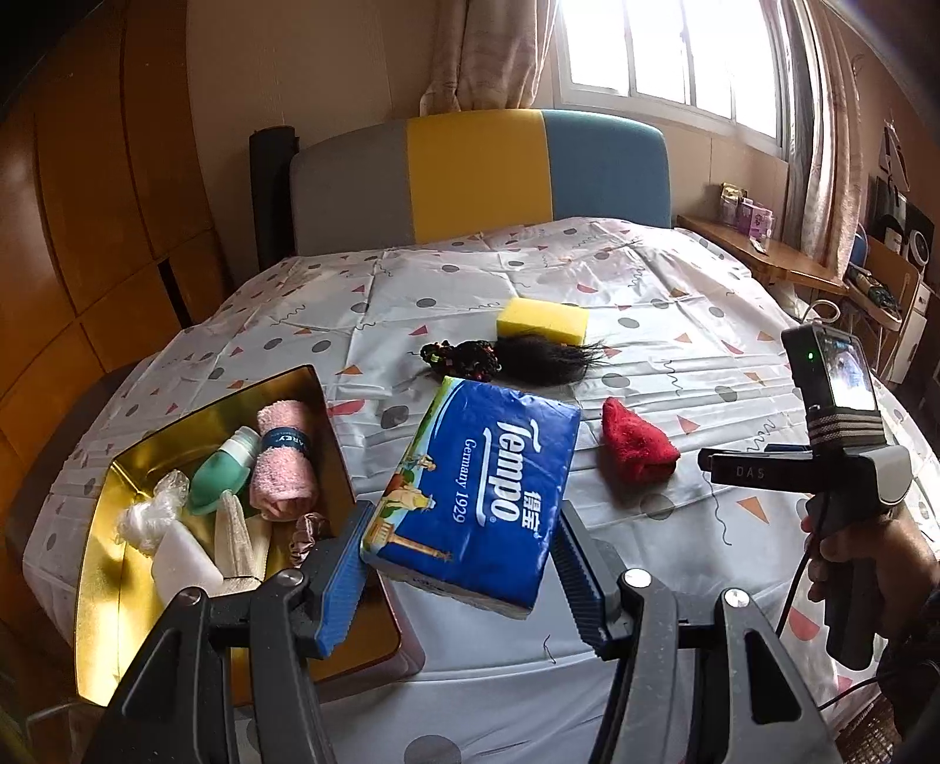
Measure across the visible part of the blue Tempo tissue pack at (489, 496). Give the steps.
True size ≈ 5.0 cm
Edges: (396, 470), (559, 516)
Size in the image = √((559 − 396)² + (516 − 470)²) = 169 px
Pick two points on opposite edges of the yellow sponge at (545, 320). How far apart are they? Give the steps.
True size ≈ 10.5 cm
Edges: (498, 315), (587, 326)
Size in the image = √((587 − 498)² + (326 − 315)²) = 90 px
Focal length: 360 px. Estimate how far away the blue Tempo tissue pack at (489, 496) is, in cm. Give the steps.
Distance = focal length × true size ÷ size in the image = 360 × 5.0 ÷ 169 = 10.7 cm
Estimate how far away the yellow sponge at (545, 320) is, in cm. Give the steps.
Distance = focal length × true size ÷ size in the image = 360 × 10.5 ÷ 90 = 42.0 cm
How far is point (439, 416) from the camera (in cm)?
11.8
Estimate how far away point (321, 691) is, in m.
0.128
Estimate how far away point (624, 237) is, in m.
0.619
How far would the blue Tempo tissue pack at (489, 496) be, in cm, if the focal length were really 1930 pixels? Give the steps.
Distance = focal length × true size ÷ size in the image = 1930 × 5.0 ÷ 169 = 57.1 cm
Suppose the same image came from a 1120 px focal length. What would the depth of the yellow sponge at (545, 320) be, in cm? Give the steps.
Distance = focal length × true size ÷ size in the image = 1120 × 10.5 ÷ 90 = 130.7 cm
